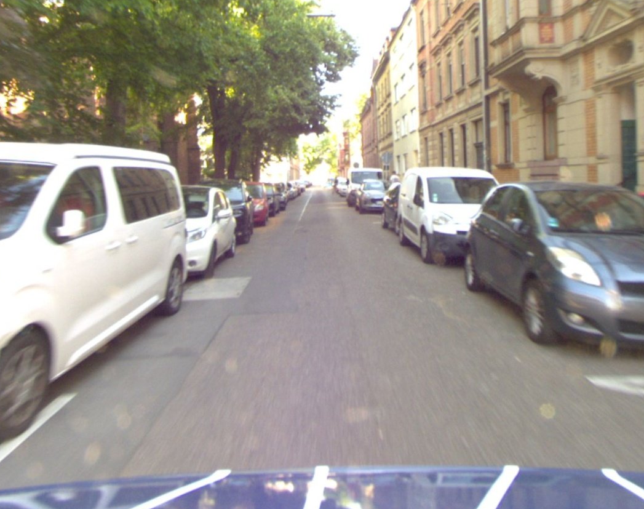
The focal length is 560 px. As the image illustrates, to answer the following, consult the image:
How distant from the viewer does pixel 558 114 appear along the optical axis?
14.3 metres

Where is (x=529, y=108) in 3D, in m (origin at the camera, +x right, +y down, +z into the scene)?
(6.02, -4.24, 15.82)

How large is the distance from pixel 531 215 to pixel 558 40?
972 cm

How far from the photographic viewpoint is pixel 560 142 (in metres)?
14.0

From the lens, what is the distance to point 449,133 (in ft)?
86.9

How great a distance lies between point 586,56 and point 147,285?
11435mm

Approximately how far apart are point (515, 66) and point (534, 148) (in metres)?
2.75

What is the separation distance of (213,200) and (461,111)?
1592cm

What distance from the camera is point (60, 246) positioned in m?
3.99

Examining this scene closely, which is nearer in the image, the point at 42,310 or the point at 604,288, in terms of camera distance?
the point at 42,310

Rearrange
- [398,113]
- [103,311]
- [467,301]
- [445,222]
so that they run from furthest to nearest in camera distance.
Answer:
[398,113]
[445,222]
[467,301]
[103,311]

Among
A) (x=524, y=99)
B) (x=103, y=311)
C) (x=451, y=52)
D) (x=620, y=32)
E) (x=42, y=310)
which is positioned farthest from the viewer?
(x=451, y=52)

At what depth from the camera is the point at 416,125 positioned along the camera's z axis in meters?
35.1

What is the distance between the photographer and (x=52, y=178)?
4.35 meters

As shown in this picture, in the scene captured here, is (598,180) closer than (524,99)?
Yes

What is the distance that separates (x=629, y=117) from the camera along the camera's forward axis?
1188cm

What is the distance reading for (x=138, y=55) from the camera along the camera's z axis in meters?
13.2

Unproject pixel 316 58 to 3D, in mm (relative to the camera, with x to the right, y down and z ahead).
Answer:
(-205, -7551, 20809)

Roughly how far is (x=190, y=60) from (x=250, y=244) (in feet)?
18.6

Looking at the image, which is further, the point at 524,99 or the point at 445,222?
the point at 524,99

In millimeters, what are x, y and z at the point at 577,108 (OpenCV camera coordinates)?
(6091, -3480, 12987)

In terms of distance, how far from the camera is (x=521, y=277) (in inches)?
215

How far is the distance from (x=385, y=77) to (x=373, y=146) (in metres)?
15.0
